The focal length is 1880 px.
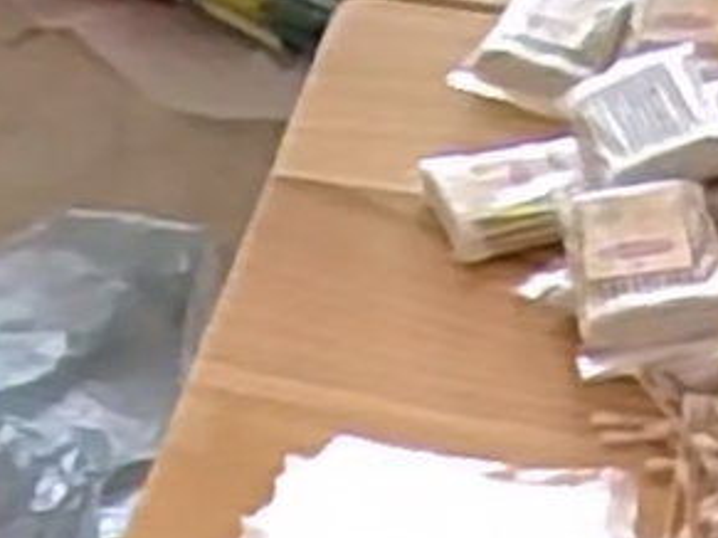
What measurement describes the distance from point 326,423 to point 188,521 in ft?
0.212

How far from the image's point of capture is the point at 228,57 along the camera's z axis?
166.1cm

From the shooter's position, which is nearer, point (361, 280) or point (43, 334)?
point (361, 280)

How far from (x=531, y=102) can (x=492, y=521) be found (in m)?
0.251

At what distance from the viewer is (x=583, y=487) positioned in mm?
627

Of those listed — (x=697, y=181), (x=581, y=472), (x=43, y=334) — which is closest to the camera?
(x=581, y=472)

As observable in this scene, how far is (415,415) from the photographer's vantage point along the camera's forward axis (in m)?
0.682

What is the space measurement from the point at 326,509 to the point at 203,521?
5.5 cm

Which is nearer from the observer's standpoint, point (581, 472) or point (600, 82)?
point (581, 472)

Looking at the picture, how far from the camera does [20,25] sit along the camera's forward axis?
5.627 ft

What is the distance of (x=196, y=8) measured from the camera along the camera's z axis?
1671mm

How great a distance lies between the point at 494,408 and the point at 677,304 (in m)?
0.076

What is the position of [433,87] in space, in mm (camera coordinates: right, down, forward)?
(32, -78, 812)

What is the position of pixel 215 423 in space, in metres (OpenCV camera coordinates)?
(-0.051, 0.055, 0.678)

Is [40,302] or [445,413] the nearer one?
[445,413]

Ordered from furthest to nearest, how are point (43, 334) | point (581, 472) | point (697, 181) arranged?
point (43, 334), point (697, 181), point (581, 472)

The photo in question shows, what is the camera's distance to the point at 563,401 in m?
0.681

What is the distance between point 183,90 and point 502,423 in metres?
1.003

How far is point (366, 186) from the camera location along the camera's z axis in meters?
0.766

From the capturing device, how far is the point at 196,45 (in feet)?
5.516

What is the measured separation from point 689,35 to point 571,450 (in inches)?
8.81

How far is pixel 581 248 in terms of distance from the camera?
0.701 metres

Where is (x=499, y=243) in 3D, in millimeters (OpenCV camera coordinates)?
(55, -10, 733)
